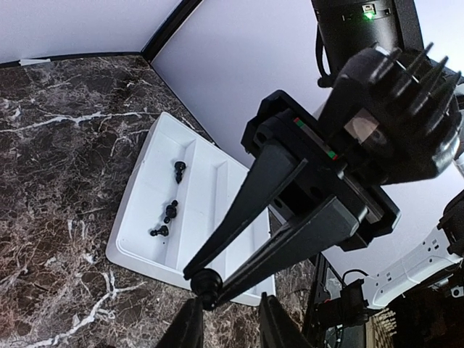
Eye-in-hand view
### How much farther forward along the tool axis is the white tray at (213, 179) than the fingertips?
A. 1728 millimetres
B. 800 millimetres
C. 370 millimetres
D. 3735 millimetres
C. 370 millimetres

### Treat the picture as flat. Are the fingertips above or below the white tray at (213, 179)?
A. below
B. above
A. below

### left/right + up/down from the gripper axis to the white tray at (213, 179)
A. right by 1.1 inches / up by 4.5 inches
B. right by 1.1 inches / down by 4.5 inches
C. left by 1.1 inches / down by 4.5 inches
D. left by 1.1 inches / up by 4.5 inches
C. left by 1.1 inches / down by 4.5 inches

